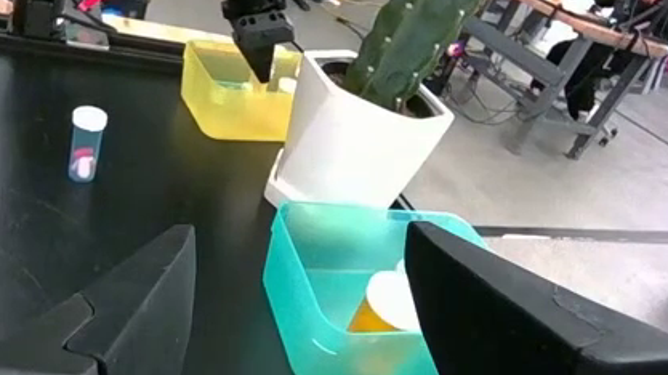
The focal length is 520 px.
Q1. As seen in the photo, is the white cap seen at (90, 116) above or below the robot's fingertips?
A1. Above

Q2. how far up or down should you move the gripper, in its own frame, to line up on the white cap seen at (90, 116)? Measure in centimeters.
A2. Down 5.8 cm

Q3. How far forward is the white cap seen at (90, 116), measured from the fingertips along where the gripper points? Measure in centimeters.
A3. Roughly 31.3 cm

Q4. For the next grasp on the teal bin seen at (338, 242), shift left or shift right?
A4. Right

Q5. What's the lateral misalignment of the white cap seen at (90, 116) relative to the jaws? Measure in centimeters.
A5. Left 15.0 cm

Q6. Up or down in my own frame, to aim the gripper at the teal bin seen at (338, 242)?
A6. Down

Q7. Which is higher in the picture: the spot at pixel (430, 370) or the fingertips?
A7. The fingertips

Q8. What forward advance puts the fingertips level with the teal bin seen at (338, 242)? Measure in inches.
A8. Roughly 11.1 in

